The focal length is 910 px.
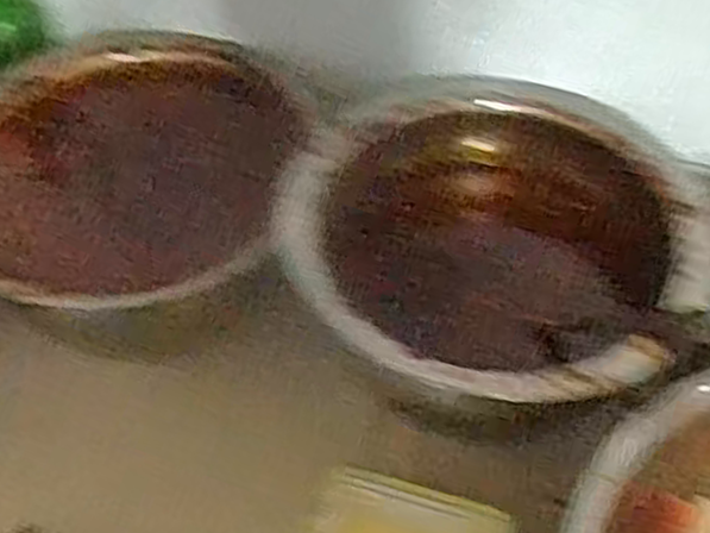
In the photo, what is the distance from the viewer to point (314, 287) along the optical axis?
0.600 metres

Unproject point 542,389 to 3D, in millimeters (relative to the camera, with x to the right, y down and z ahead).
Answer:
(113, 74, 548)

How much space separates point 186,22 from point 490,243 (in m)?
0.311

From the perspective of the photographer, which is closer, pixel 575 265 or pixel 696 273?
pixel 696 273

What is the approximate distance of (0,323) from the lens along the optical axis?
26.84 inches

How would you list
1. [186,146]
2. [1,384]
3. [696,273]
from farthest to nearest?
[186,146]
[1,384]
[696,273]

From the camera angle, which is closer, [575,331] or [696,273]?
[696,273]

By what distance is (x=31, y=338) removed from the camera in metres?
0.687

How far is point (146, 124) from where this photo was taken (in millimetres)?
783

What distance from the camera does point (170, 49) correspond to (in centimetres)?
76.2

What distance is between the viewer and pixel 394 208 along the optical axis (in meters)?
0.715

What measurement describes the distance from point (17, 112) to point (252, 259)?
10.22 inches

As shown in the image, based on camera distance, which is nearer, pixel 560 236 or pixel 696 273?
pixel 696 273

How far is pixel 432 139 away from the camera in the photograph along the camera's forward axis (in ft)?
2.329

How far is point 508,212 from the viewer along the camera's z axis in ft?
2.320

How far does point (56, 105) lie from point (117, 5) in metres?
0.096

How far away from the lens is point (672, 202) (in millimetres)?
659

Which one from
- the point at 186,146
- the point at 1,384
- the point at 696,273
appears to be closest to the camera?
the point at 696,273

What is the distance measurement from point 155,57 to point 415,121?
0.231 metres

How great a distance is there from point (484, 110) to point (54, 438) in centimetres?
41.5

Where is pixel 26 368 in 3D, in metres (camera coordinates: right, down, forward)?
(-0.250, 0.077, 0.686)

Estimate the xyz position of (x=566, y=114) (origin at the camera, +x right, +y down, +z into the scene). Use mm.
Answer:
(161, -115, 693)

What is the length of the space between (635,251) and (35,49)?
0.504 m
